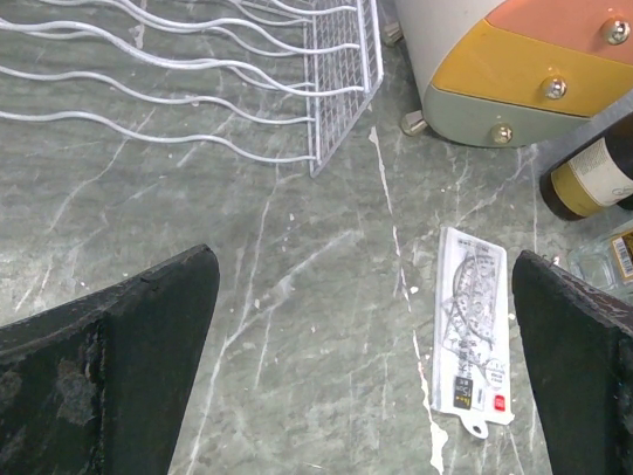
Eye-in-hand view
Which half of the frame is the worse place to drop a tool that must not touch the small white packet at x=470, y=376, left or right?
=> Right.
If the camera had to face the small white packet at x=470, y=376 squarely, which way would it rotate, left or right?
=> Right.
